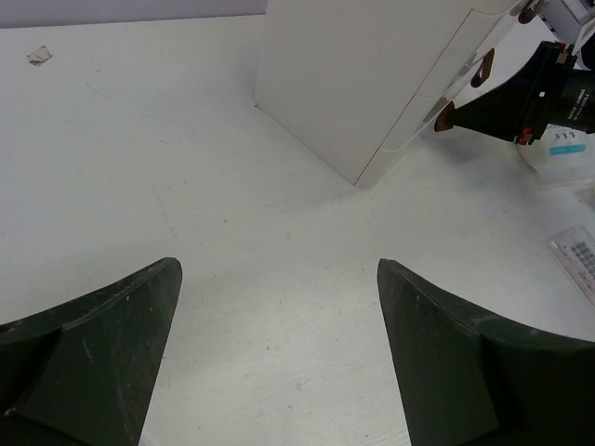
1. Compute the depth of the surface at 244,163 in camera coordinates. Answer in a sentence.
The camera is 425mm from the surface at 244,163.
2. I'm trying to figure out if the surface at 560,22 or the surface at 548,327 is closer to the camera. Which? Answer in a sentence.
The surface at 548,327 is closest.
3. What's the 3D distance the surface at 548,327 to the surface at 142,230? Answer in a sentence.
I get 455mm.
